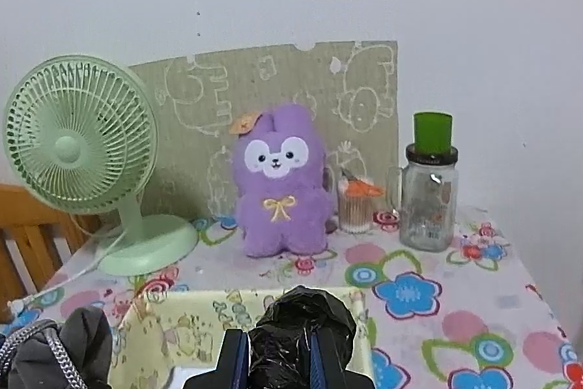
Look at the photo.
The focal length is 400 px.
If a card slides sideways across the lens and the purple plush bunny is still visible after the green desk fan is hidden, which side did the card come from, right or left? left
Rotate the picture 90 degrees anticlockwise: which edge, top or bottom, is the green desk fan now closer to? bottom
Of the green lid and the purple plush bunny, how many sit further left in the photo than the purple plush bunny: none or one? none
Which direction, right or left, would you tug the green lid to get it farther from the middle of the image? right
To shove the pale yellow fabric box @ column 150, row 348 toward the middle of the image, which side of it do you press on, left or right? left
